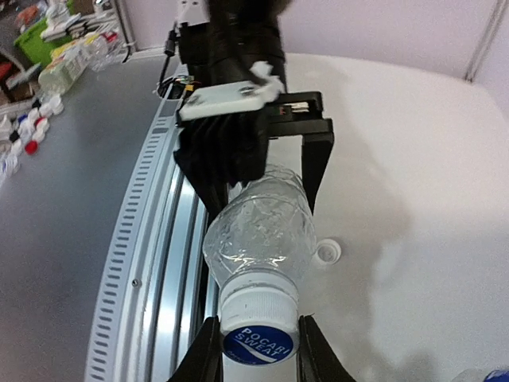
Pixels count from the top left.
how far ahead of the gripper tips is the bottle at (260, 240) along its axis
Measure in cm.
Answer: 2.9 centimeters or so.
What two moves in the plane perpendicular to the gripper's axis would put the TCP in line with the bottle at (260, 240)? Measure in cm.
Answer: The gripper should go 0.1 centimeters to the right and 2.2 centimeters up.
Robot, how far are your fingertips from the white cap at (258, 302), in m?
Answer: Something like 0.018 meters.
